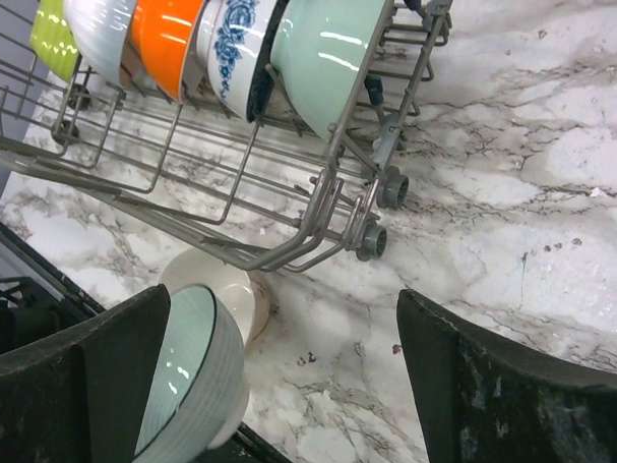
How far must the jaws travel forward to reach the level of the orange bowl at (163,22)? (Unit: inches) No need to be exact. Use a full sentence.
The approach depth from the fingertips to the orange bowl at (163,22) is about 11 inches.

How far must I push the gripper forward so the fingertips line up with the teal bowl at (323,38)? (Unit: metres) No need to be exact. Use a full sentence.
In the gripper's forward direction, the gap from the tips to the teal bowl at (323,38) measures 0.18 metres.

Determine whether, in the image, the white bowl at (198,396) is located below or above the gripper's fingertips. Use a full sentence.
The white bowl at (198,396) appears below the gripper's fingertips in the image.

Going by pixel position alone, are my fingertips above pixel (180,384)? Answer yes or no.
Yes.

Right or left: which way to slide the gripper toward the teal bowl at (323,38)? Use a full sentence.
In this image, the teal bowl at (323,38) sits on the gripper's right.

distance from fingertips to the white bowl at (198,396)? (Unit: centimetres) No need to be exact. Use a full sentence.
The gap between the jaw tips and the white bowl at (198,396) is about 7 centimetres.

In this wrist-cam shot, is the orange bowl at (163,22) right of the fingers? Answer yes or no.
No.

